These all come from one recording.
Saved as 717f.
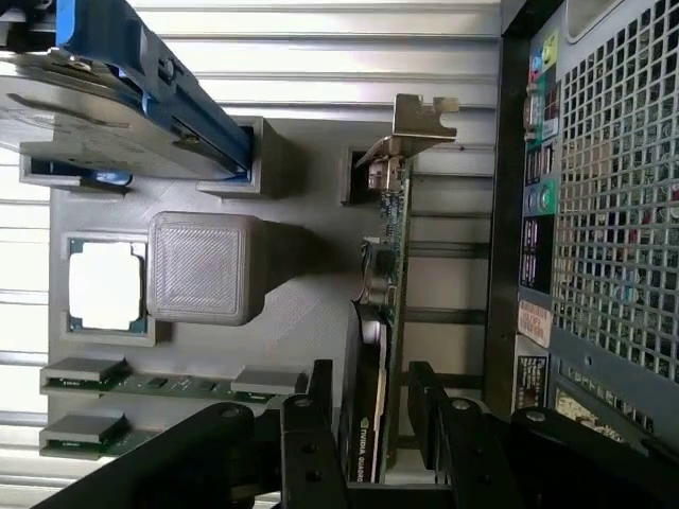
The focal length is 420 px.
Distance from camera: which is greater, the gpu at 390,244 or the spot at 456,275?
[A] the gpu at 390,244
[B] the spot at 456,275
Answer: B
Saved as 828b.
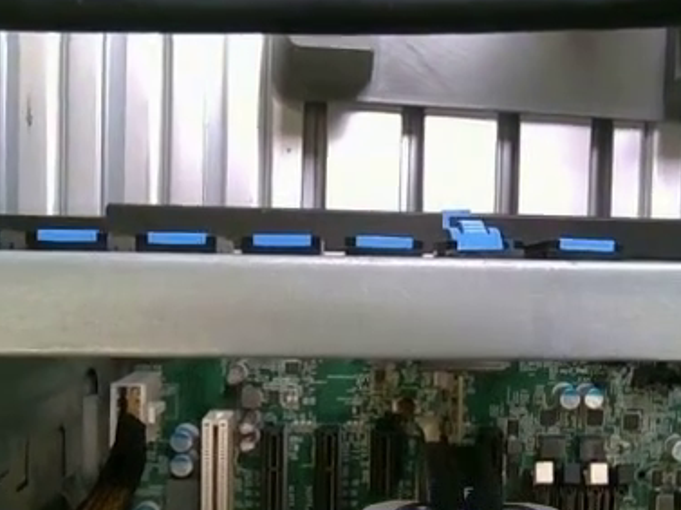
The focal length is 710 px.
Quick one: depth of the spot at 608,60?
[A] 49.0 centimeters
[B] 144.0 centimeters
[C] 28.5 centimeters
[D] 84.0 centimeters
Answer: C
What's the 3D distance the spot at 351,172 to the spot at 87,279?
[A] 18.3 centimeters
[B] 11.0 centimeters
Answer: A
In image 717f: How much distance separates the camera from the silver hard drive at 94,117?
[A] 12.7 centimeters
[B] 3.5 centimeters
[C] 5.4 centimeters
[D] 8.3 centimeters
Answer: A
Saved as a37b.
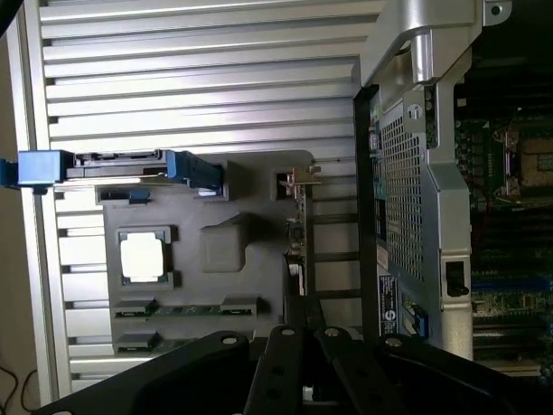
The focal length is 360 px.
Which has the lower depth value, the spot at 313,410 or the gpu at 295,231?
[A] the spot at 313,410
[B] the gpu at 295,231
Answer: A
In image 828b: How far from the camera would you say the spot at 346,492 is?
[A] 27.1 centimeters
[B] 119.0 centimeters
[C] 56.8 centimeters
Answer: A
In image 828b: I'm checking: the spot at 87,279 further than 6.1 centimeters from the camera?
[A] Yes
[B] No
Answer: A
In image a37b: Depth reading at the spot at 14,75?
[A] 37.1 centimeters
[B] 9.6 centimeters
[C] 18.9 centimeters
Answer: A
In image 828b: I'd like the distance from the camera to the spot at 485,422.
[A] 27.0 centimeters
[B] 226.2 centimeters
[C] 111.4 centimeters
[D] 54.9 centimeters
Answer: A
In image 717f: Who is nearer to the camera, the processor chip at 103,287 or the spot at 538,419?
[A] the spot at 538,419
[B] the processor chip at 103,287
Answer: A
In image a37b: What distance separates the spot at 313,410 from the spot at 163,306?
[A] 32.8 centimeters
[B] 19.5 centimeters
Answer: A
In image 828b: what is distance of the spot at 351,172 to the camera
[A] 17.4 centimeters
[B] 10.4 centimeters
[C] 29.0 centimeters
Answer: C
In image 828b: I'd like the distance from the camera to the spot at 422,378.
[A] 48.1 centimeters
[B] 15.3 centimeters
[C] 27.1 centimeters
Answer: C
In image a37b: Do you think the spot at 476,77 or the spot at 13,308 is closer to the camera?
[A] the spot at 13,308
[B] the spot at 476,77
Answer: B
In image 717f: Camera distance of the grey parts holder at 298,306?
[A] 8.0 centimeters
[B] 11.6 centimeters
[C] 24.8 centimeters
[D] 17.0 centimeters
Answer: C
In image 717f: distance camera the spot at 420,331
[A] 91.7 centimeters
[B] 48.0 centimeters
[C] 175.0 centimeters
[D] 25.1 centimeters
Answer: D
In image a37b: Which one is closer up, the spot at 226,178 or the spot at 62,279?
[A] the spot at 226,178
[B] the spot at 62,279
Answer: A
